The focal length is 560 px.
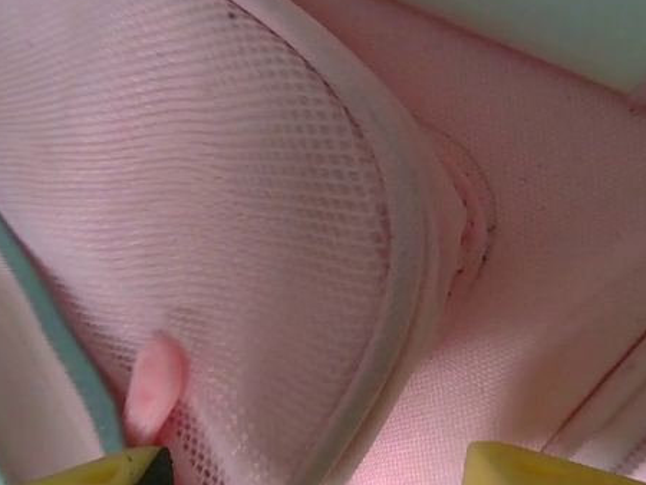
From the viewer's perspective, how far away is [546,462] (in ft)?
0.262

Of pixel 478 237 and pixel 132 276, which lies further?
pixel 132 276

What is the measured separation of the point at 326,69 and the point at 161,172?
4.2cm

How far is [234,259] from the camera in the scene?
10.3 cm

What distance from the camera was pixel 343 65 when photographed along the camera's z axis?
3.52 inches

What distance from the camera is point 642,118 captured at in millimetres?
86

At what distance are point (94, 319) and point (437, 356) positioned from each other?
8.0 cm

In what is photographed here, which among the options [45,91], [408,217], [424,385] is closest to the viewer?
[408,217]

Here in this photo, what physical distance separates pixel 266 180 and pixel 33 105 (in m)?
0.074

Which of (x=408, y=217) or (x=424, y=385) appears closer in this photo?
(x=408, y=217)

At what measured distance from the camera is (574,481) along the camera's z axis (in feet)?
0.243

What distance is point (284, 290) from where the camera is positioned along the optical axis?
0.322 feet

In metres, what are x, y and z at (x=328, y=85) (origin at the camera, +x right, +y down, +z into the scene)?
(0.001, -0.025, 0.089)

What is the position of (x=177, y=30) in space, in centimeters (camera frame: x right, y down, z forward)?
(-2.7, -4.0, 10.5)

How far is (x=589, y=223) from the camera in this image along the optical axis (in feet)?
0.296

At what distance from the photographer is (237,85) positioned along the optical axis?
0.322 feet

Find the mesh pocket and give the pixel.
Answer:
(206, 200)
